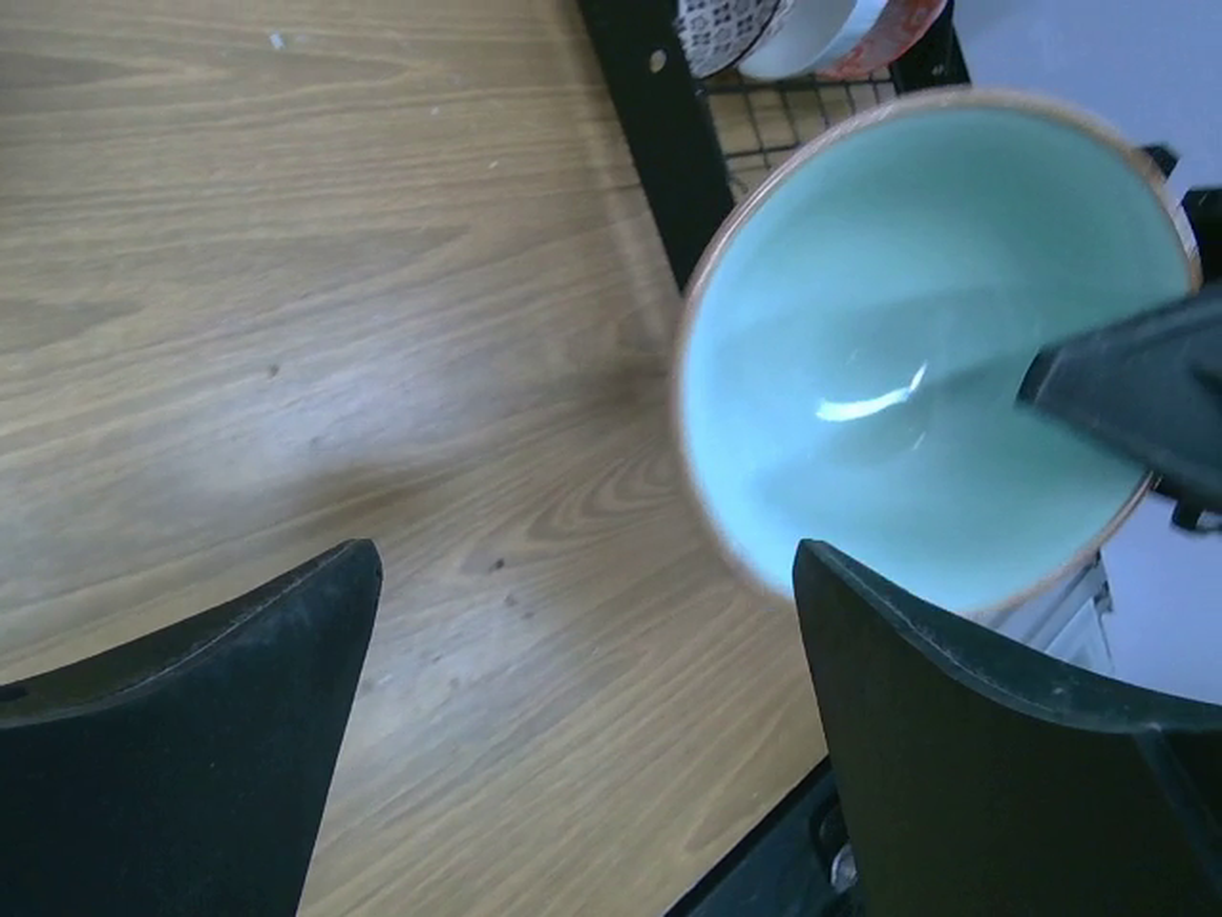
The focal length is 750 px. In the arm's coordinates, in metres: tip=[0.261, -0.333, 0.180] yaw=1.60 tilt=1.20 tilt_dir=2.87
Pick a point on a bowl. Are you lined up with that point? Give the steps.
Bowl: pixel (875, 300)
Where the gripper would land if lowered vertically: (333, 594)
Gap right in the image ~ 0.066 m
Gap up in the image ~ 0.064 m
Image right, in the arm's axes = (cos(yaw), sin(yaw)) = (cos(1.60), sin(1.60)) = (-0.029, 1.000)
Image up, in the arm's axes = (-sin(yaw), cos(yaw)) = (-1.000, -0.029)
Move = gap right * image right + gap up * image up = 0.066 * (-0.029, 1.000) + 0.064 * (-1.000, -0.029) = (-0.066, 0.064) m
Goal = tip + move = (0.261, -0.333) + (-0.066, 0.064) = (0.195, -0.269) m
Distance to move = sqrt((-0.066)**2 + 0.064**2) = 0.092 m
Lined up (within 0.02 m)? 0.092 >= 0.02, so no
